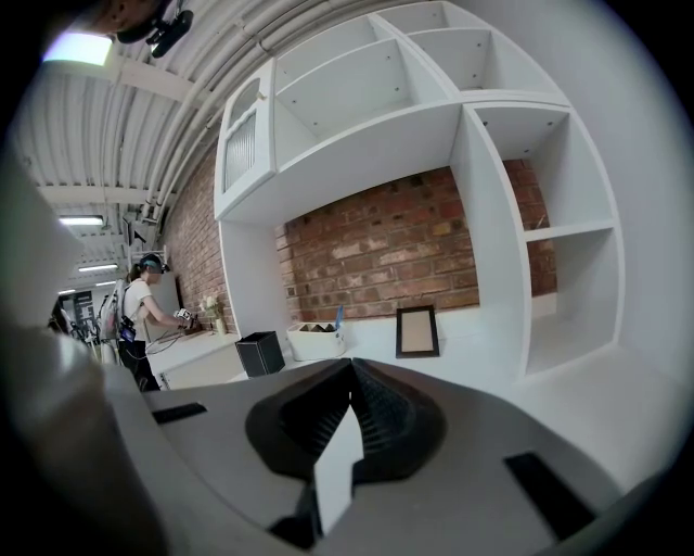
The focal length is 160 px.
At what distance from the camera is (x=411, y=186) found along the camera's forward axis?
486 mm

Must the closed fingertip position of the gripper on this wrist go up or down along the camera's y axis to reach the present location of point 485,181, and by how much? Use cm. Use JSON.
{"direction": "up", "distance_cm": 22.7}

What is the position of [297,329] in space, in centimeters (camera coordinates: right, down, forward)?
(-18.3, 17.7, 54.3)

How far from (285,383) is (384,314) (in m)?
0.533

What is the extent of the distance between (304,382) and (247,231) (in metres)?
0.621

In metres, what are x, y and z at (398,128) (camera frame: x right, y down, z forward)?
(0.092, -0.288, 0.243)

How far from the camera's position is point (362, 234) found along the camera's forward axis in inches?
22.54

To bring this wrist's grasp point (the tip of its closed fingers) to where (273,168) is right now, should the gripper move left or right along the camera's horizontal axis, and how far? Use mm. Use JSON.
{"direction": "left", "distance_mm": 167}

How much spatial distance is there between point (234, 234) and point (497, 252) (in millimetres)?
719

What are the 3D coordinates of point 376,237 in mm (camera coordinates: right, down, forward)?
(92, -144, 555)

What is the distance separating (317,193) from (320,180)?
6.8cm

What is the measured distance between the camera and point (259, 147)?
12.47 inches

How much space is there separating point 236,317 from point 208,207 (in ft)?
3.994

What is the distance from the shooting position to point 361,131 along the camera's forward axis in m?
0.246

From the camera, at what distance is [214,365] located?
2.322 ft

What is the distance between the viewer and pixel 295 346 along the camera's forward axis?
0.485 metres

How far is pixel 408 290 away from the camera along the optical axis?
0.533 meters

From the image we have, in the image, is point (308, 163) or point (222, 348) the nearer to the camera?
point (308, 163)

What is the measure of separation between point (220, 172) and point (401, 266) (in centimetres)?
68.9

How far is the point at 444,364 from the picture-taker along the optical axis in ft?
1.050

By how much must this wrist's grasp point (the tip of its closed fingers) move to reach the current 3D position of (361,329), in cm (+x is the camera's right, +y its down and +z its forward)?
(4.4, 11.5, 42.2)

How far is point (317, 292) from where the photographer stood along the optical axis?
0.680 m

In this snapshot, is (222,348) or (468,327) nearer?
(468,327)

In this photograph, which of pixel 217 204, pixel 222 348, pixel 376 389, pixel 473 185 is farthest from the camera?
pixel 222 348

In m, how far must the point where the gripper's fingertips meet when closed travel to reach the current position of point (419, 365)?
0.330

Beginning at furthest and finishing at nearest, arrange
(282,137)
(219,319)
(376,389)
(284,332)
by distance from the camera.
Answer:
(219,319) > (284,332) > (282,137) > (376,389)

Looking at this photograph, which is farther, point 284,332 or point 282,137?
point 284,332
